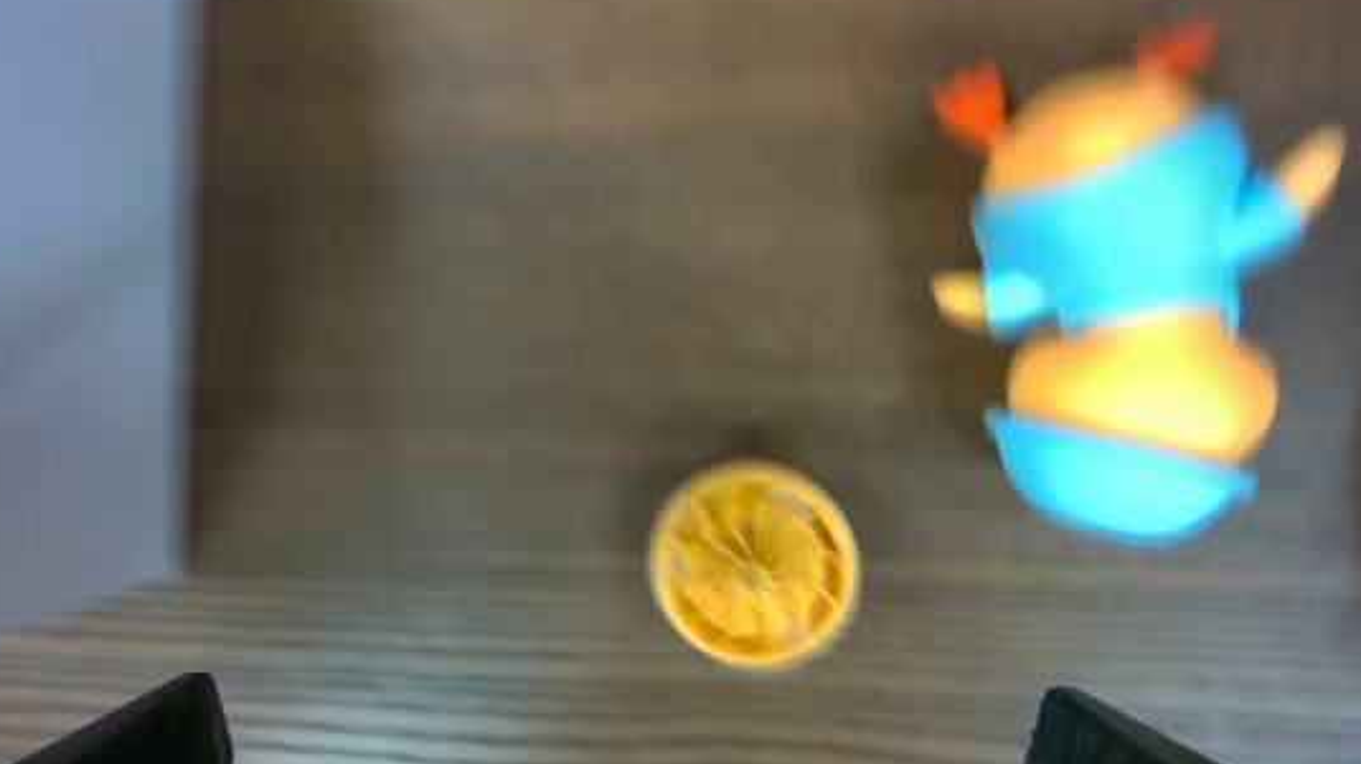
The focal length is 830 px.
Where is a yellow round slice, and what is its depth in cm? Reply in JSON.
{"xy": [755, 549], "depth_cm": 20.3}
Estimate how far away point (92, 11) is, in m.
0.20
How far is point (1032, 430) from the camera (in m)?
0.18
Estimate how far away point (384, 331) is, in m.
0.24
